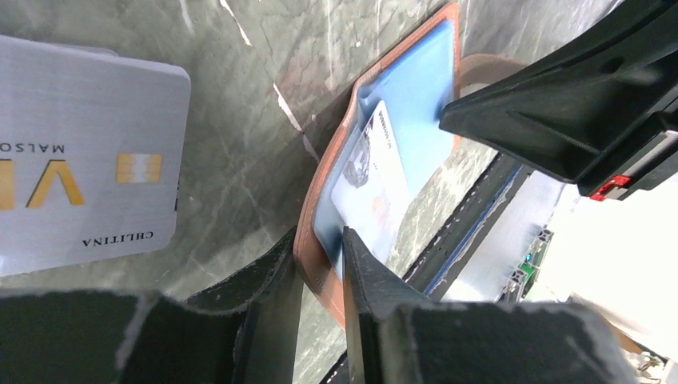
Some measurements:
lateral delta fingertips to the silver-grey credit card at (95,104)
left: 51 millimeters
